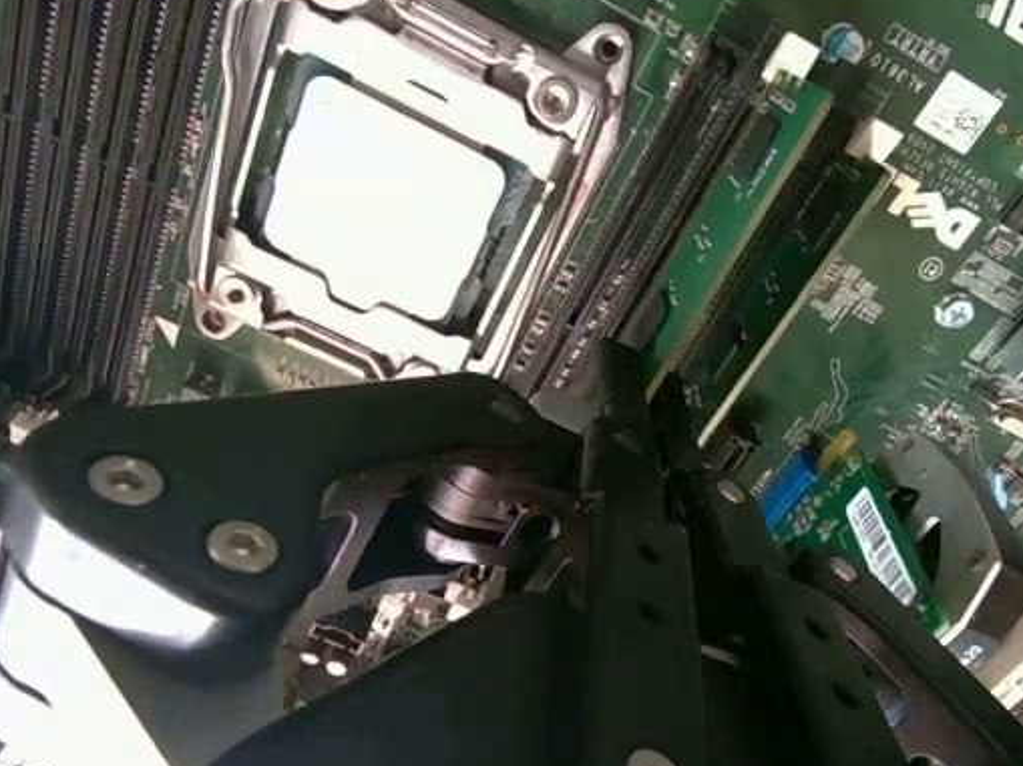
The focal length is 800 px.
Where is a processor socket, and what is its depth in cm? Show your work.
Location: (423, 153)
Edges: (241, 134), (575, 224)
Apparent span = sqrt((575 - 241)^2 + (224 - 134)^2) = 346 px
Actual span: about 7.1 cm
Distance = focal length * actual span / apparent span = 800 * 7.1 / 346 = 16.4 cm
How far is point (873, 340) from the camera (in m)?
0.182
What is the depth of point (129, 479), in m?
0.074
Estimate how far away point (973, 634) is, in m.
0.132
